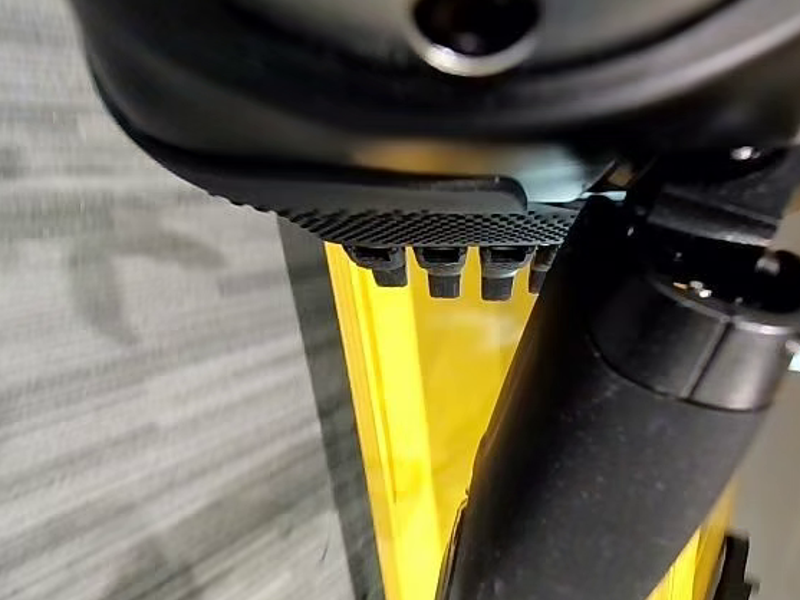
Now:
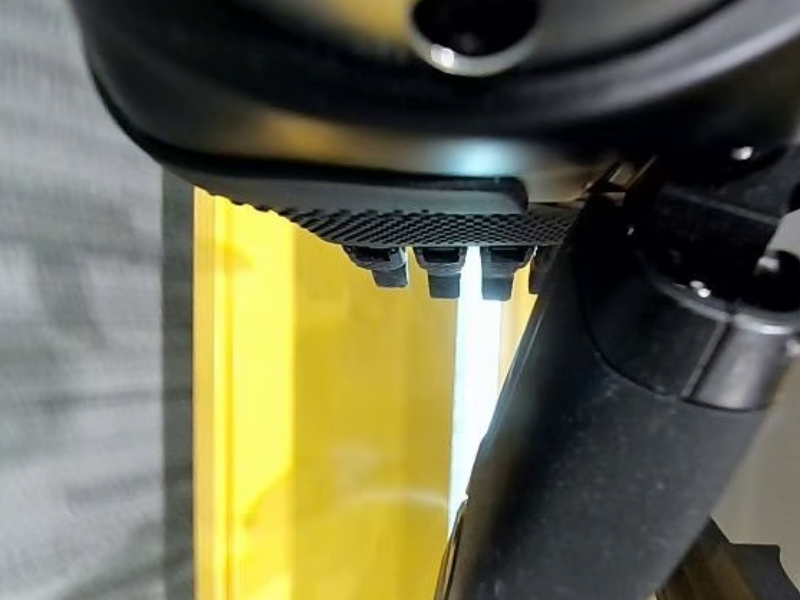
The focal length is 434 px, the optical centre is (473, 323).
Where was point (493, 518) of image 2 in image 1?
on the gripper
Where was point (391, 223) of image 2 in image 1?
on the gripper
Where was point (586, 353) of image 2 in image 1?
on the gripper
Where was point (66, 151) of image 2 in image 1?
out of view
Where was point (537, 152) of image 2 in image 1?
on the gripper
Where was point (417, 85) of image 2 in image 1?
on the gripper
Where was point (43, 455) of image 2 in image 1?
[182, 258]
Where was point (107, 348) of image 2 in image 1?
hidden
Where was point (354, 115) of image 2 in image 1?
on the gripper
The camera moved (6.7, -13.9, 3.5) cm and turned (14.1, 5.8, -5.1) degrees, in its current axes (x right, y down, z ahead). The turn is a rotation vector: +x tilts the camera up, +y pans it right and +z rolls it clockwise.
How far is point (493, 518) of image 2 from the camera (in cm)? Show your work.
In image 1: it moves with the camera, so can't triangulate
Estimated depth ≈ 8.3 cm
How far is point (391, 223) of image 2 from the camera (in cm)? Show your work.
In image 1: it moves with the camera, so can't triangulate
Estimated depth ≈ 8.6 cm
